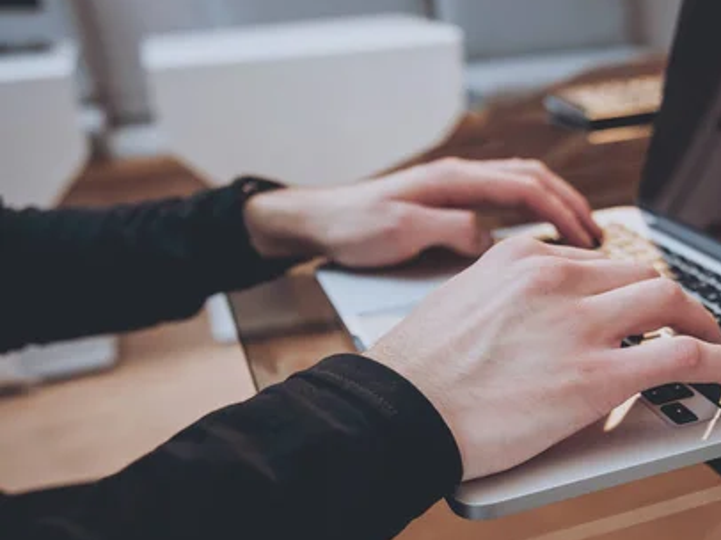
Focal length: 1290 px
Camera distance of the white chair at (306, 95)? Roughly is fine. The depth is 1.7 metres.
